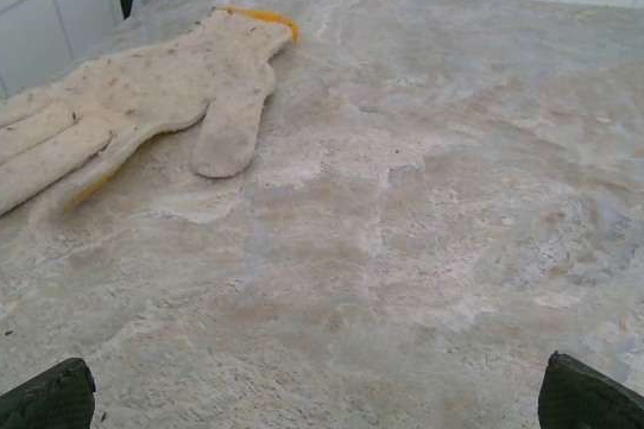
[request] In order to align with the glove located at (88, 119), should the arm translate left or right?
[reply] left
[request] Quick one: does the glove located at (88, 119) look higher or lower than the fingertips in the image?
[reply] higher
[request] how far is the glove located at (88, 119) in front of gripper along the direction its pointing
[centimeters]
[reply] 18.2
